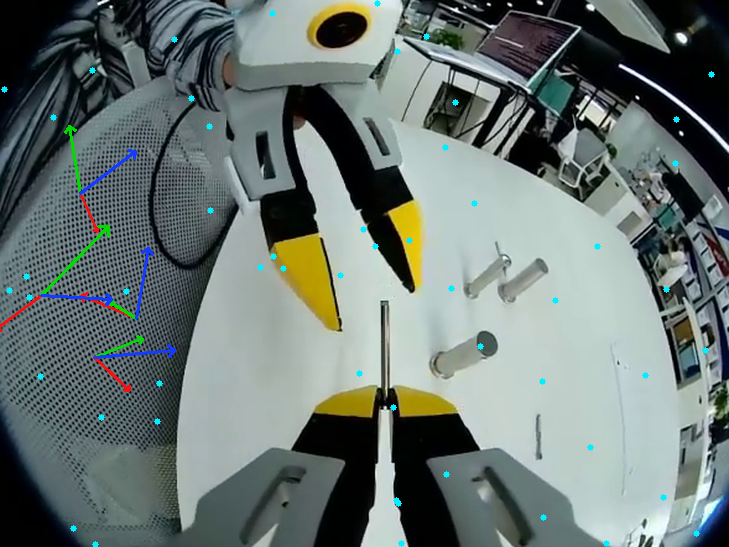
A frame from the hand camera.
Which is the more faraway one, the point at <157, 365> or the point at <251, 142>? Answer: point at <157, 365>
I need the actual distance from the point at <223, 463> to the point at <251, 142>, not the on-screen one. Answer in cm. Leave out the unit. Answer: 20.1
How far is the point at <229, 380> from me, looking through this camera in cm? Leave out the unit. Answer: 16.4
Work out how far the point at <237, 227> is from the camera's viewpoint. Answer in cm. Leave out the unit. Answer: 23.5
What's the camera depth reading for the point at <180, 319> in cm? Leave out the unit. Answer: 19.0
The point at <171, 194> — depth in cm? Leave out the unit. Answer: 17.7
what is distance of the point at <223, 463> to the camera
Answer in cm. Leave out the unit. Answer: 12.8
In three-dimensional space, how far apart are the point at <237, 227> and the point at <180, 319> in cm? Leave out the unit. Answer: 10.6
